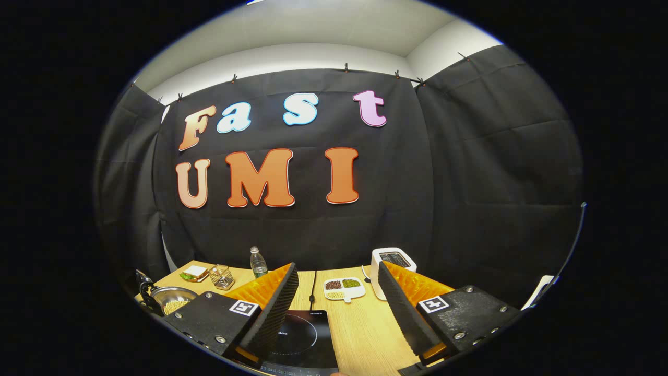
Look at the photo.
Range to the spot at pixel (299,167)?
A) 206.1 cm
B) 337.2 cm
C) 126.0 cm
D) 77.0 cm
D
In terms of distance from the camera, does the spot at pixel (417,159) exceed the spot at pixel (354,294)?
A) Yes
B) No
A
Tell me whether the spot at pixel (343,293) is closer to the camera than the spot at pixel (233,260).
A) No
B) Yes
B
How far away does the spot at pixel (457,285) sit from the point where this was shot?
A) 61.6 cm
B) 31.1 cm
A
the depth at the spot at pixel (291,133)?
A) 76.2 cm
B) 44.6 cm
A
